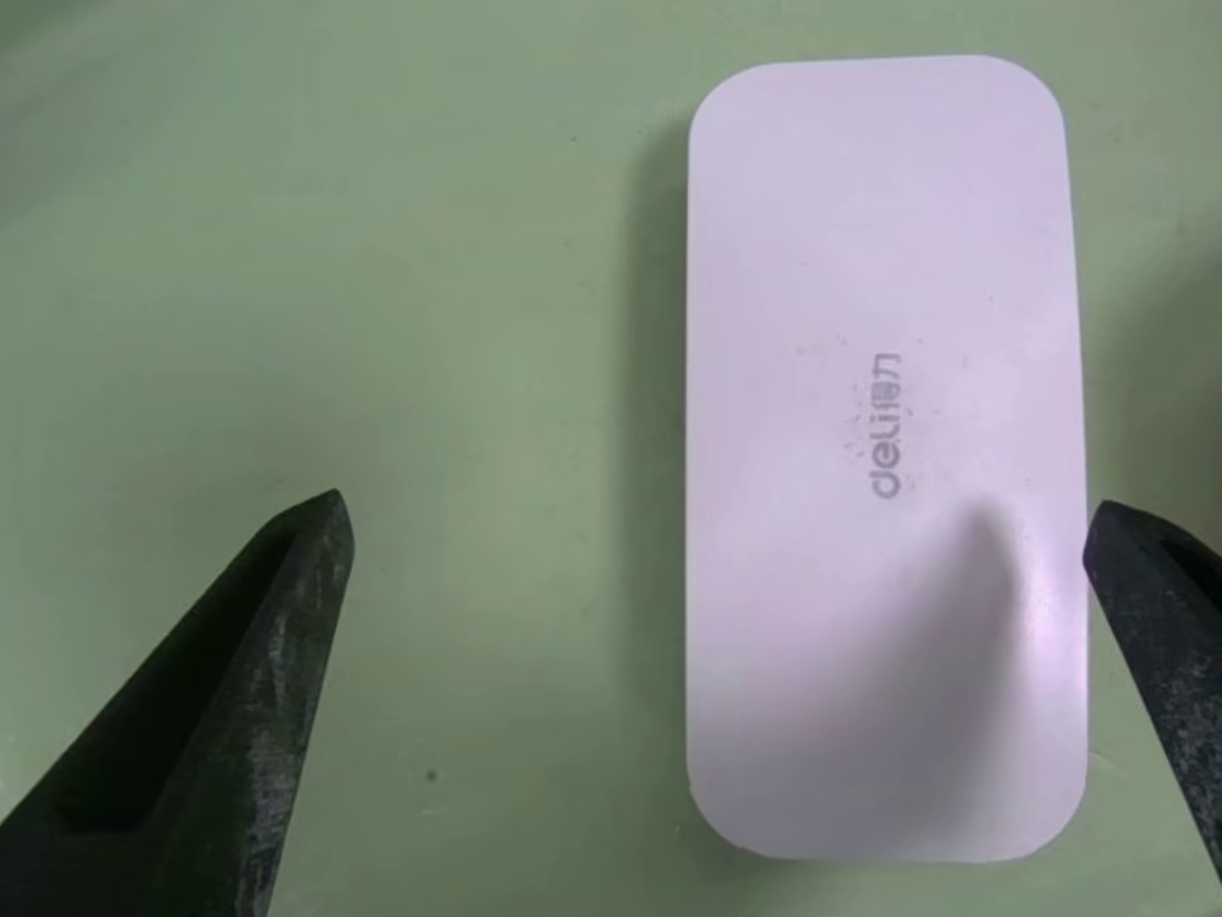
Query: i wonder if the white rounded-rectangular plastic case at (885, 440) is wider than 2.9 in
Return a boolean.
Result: False
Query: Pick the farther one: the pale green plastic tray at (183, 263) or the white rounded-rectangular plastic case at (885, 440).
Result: It's the pale green plastic tray.
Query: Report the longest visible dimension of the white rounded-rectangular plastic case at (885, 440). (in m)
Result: It's about 0.127 m long.
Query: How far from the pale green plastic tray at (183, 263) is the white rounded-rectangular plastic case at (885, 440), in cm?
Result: It comes to 14.5 cm.
